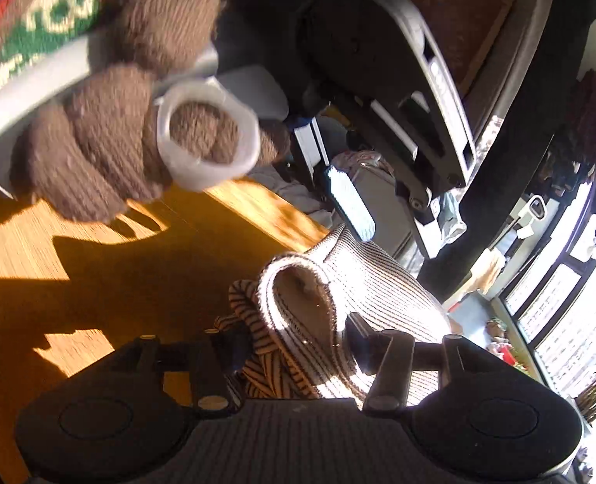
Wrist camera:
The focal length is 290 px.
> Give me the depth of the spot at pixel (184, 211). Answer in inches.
12.7 inches
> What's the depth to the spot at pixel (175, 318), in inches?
7.4 inches
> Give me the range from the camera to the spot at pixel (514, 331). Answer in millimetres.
2354 millimetres
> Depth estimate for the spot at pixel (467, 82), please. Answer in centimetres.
128.1 centimetres
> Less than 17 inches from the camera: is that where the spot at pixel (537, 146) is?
No
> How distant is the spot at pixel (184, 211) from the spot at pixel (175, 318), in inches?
6.6 inches
